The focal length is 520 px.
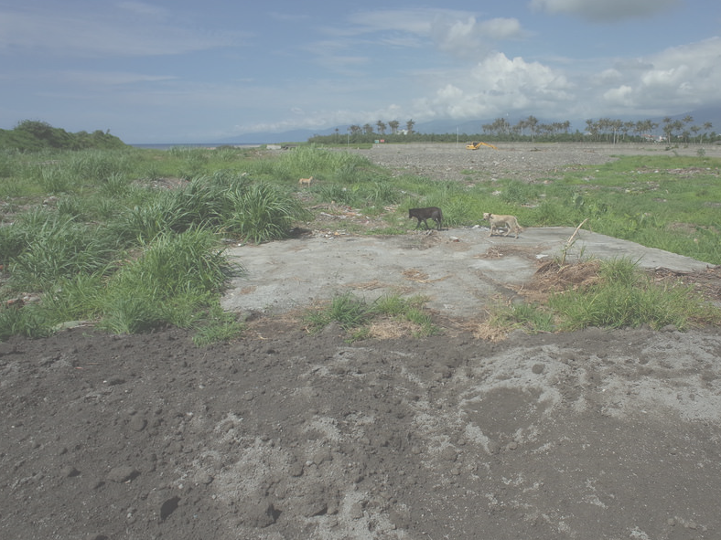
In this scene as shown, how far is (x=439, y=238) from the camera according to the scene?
7.88 meters

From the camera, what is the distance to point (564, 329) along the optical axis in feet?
14.0

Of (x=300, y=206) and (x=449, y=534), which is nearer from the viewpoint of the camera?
(x=449, y=534)

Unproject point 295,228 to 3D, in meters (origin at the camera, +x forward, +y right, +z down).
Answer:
(8.35, -1.04, -0.66)

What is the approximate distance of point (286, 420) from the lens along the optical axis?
3.12 m

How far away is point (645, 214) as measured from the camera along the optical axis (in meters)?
10.5

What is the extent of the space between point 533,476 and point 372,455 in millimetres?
843

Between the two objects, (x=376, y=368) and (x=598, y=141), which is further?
(x=598, y=141)

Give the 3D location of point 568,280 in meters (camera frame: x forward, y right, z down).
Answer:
(5.19, 2.09, 0.10)

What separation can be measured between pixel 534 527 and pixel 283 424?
4.83ft

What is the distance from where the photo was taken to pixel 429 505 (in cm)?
253

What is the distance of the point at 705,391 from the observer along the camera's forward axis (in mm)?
3146

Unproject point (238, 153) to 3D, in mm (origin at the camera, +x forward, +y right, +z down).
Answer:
(20792, -4819, -4628)

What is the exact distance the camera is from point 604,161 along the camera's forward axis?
96.6 feet

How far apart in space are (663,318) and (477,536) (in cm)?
263

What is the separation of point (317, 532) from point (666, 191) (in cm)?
1595

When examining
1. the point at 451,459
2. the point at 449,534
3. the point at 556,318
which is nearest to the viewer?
the point at 449,534

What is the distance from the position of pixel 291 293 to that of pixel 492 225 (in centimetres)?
375

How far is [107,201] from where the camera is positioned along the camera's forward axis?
28.6 feet

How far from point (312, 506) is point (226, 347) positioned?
6.37ft

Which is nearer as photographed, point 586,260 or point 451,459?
point 451,459

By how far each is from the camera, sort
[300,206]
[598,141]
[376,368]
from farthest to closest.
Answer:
[598,141] > [300,206] > [376,368]

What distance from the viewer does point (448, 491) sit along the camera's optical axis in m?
2.62
